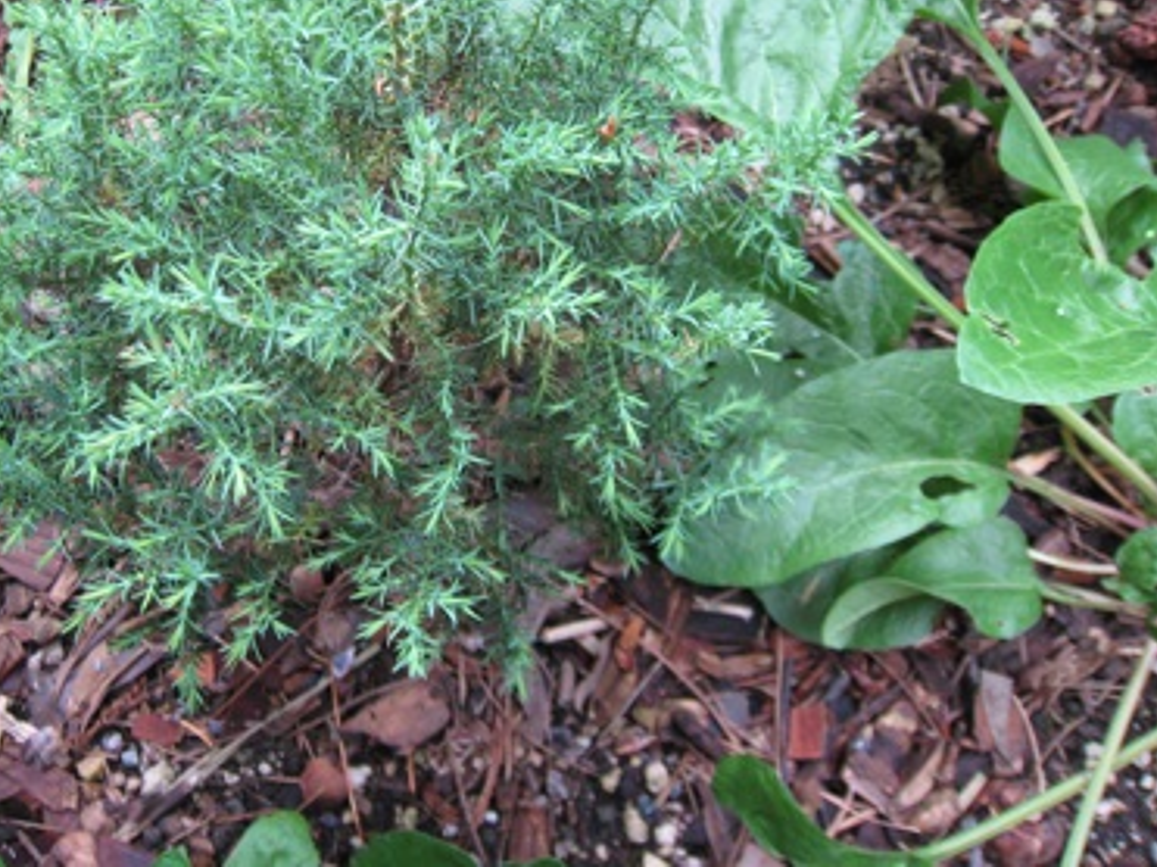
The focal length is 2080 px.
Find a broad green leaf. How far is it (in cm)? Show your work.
Position in the image: (862, 472)
Endpoints: (675, 569), (999, 400)
Span in pixels = √((999 − 675)² + (569 − 400)²) = 365 px
Real span ≈ 15.5 cm
Distance from the camera = focal length × real span ÷ span in pixels = 2080 × 15.5 ÷ 365 = 88.3 cm
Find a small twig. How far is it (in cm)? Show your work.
Position in the image: (226, 756)
Endpoints: (116, 837), (378, 644)
Span in pixels = √((378 − 116)² + (837 − 644)²) = 325 px
Real span ≈ 13.5 cm
Distance from the camera = focal length × real span ÷ span in pixels = 2080 × 13.5 ÷ 325 = 86.4 cm
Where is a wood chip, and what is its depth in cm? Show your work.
Position in the image: (403, 715)
Endpoints: (344, 731), (444, 706)
Span in pixels = √((444 − 344)² + (731 − 706)²) = 103 px
Real span ≈ 4.3 cm
Distance from the camera = focal length × real span ÷ span in pixels = 2080 × 4.3 ÷ 103 = 86.8 cm
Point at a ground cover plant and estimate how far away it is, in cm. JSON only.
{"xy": [360, 229], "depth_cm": 69.8}
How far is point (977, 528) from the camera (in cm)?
88.0
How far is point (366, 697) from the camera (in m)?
0.876
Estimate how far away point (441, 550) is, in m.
0.772
